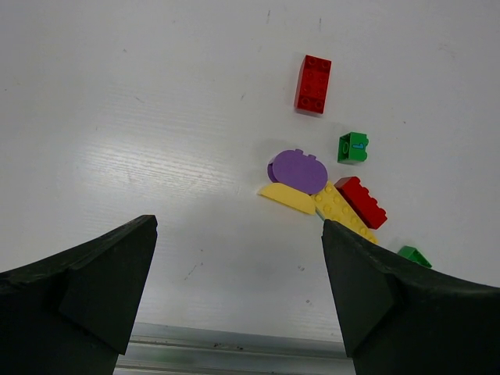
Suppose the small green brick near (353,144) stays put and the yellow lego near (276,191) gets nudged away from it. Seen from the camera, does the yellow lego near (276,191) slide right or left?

left

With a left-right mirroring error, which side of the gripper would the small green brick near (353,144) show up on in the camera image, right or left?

left

